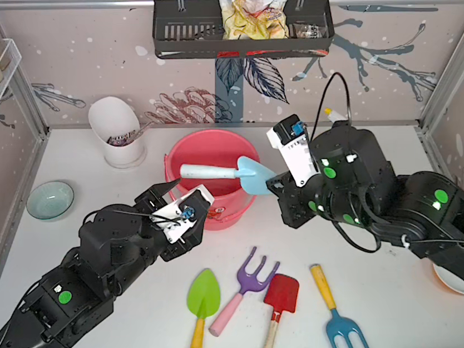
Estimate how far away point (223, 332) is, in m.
0.84
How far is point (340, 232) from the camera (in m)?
0.56
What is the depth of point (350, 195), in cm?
46.5
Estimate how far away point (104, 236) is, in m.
0.47
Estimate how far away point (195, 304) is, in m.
0.89
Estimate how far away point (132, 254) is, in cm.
50.3
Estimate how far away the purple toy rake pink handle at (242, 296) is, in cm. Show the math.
True size ≈ 20.5 cm
Edge pixels: (217, 335), (266, 258)
Size in pixels = √((266 - 217)² + (335 - 258)²) = 91 px
Focal length ≈ 400 px
Distance = focal length · true size / size in pixels = 400 · 20.5 / 91 = 90.1 cm
